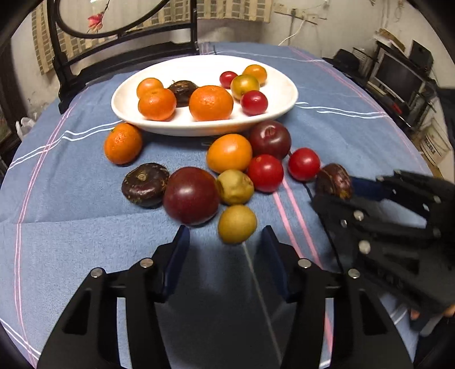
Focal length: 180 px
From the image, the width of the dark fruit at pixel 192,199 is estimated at 3.6 centimeters.
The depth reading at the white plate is 27.3 centimeters.
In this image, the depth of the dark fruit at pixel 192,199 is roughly 10.8 centimeters.
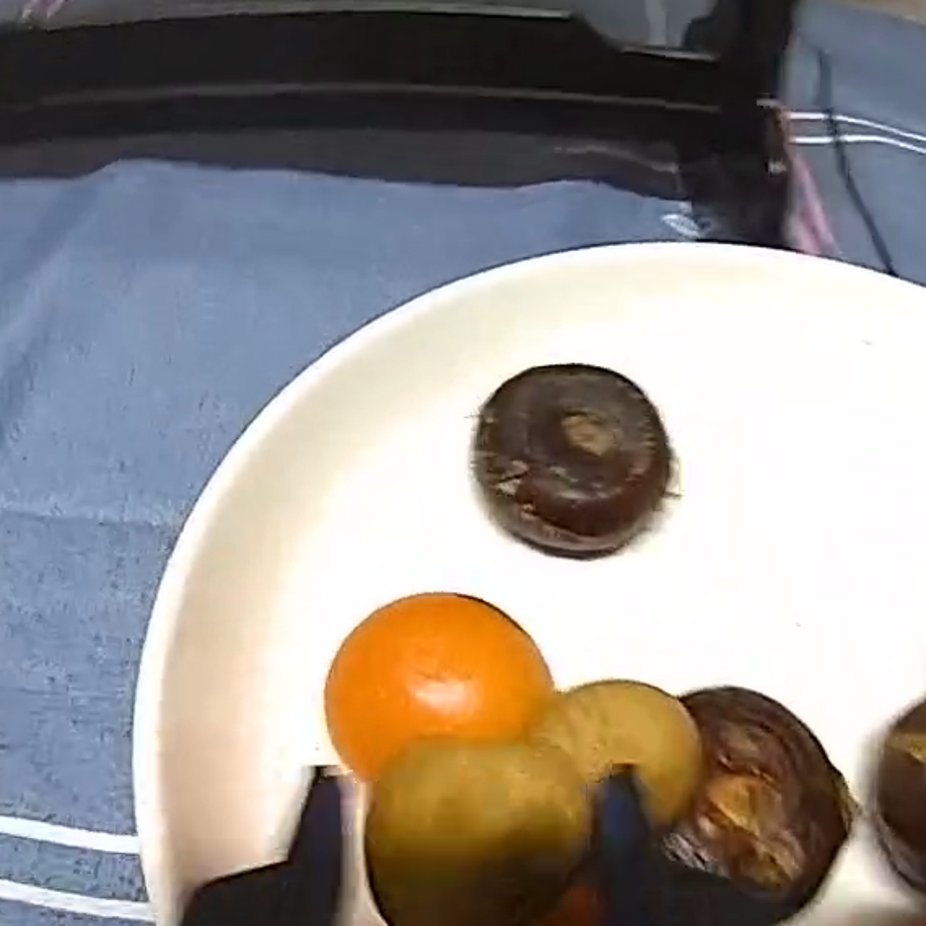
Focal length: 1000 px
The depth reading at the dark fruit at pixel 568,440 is 20.8 centimeters.
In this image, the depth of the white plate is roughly 23.6 centimeters.
